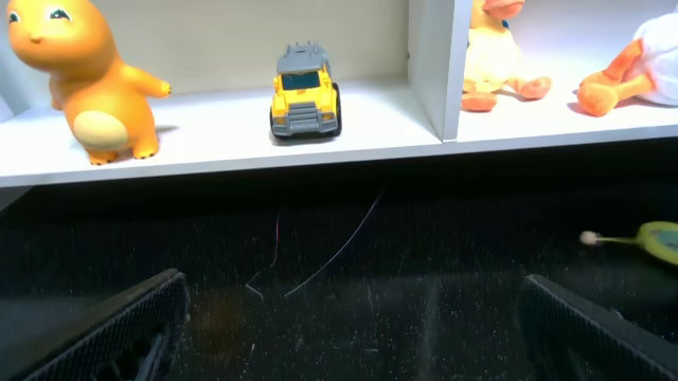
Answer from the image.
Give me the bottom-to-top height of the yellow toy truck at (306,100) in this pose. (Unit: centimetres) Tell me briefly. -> Its top is 6.8 centimetres up.
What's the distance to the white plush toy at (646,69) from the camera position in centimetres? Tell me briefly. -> Depth: 29.2 centimetres.
